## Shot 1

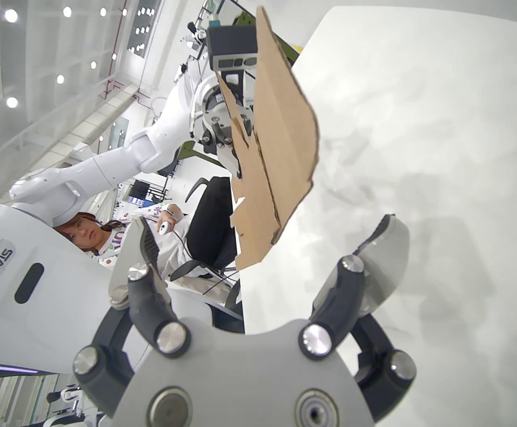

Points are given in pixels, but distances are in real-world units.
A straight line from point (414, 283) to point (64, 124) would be 7.333 metres long.
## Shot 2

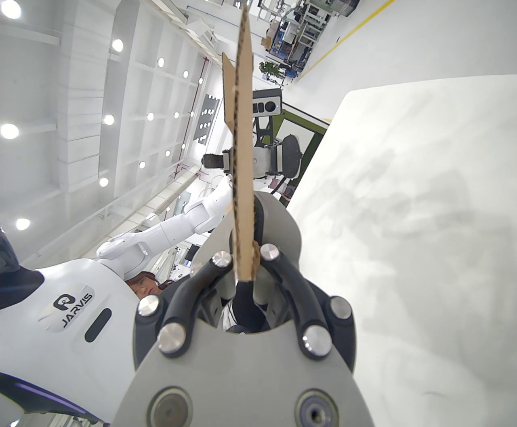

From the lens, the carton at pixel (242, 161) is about 0.082 metres away.
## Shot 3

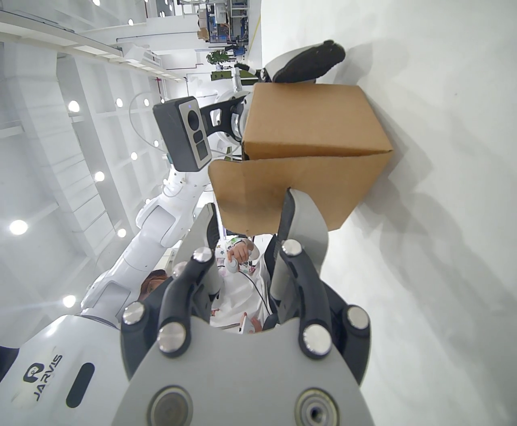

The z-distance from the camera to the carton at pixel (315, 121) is 0.116 metres.
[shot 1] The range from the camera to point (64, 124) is 4.815 metres.
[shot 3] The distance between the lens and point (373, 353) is 0.153 metres.
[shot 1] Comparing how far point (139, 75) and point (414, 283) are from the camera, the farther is point (139, 75).
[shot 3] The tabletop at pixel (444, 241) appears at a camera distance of 0.088 metres.
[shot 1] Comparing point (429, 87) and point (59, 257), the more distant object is point (59, 257).
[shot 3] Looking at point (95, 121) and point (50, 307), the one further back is point (95, 121).
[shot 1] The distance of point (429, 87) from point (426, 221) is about 0.169 metres.
